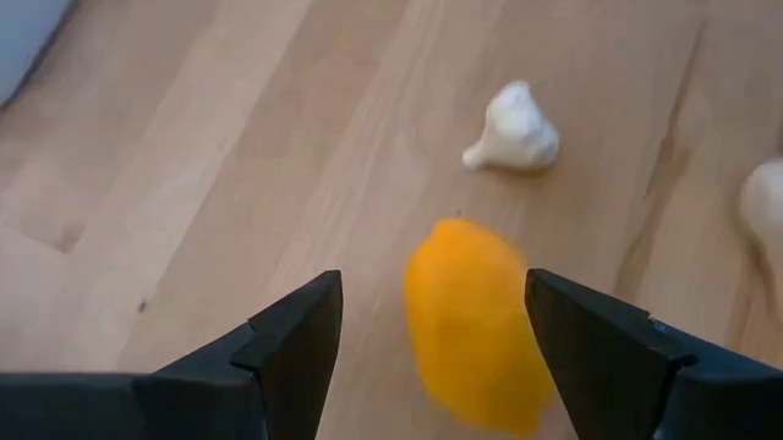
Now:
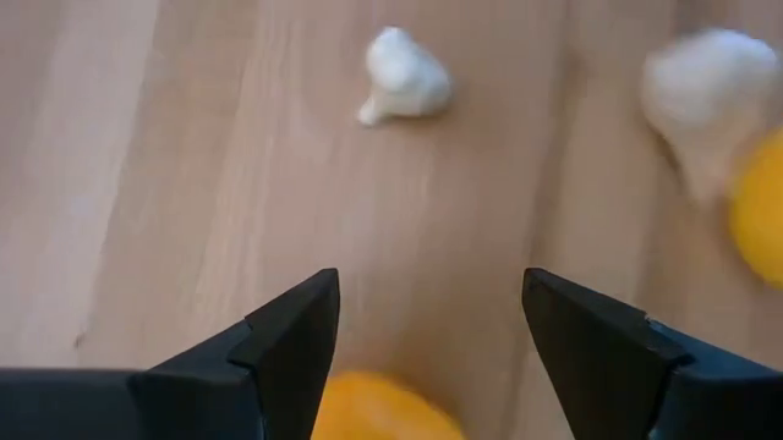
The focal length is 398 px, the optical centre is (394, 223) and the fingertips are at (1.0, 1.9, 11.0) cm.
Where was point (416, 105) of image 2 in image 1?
[528, 158]
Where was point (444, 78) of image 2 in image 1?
[555, 140]
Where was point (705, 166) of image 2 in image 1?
out of view
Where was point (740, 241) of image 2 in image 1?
out of view
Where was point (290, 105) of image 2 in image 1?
[399, 134]
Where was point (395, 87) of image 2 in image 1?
[515, 136]
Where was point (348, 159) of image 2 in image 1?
[442, 195]
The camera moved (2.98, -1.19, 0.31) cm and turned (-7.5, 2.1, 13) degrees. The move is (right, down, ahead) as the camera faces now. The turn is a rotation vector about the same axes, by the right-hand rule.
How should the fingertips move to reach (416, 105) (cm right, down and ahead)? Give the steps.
Match in image 1: (528, 158)
Lens distortion: small
Without the rotation = (528, 158) rotated by (7.5, -2.1, -13) degrees = (492, 77)
Parallax in x = 492 - 416 = 76 px
Pixels from centre = 492 - 394 = 98 px
Depth = (focal length × move right - pixels from centre × move ahead) / parallax = (398 × 2.98 - 98 × 0.31) / 76 = (1186.04 - 30.38) / 76 = 1155.66 / 76 = 15.2 cm
Right of the camera = (x - centre x) × depth / focal length = (416 - 394) × 15.2 / 398 = 0.8 cm
Down from the camera = (y - centre y) × depth / focal length = (105 - 223) × 15.2 / 398 = -4.5 cm
Offset = (right, down, depth) - fingertips = (0.8, -4.5, 15.2) - (1.0, 1.9, 11.0) = (-0.2, -6.4, 4.2) cm
Between the fingers? no
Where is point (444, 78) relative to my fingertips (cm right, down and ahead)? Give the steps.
Match in image 1: (555, 140)
Lens distortion: small
Without the rotation = (555, 140) rotated by (7.5, -2.1, -13) degrees = (516, 52)
Parallax in x = 516 - 444 = 72 px
Pixels from centre = 516 - 394 = 122 px
Depth = (focal length × move right - pixels from centre × move ahead) / parallax = (398 × 2.98 - 122 × 0.31) / 72 = (1186.04 - 37.82) / 72 = 1148.22 / 72 = 15.9 cm
Right of the camera = (x - centre x) × depth / focal length = (444 - 394) × 15.9 / 398 = 2.0 cm
Down from the camera = (y - centre y) × depth / focal length = (78 - 223) × 15.9 / 398 = -5.8 cm
Offset = (right, down, depth) - fingertips = (2.0, -5.8, 15.9) - (1.0, 1.9, 11.0) = (1.0, -7.7, 4.9) cm
Between the fingers? no
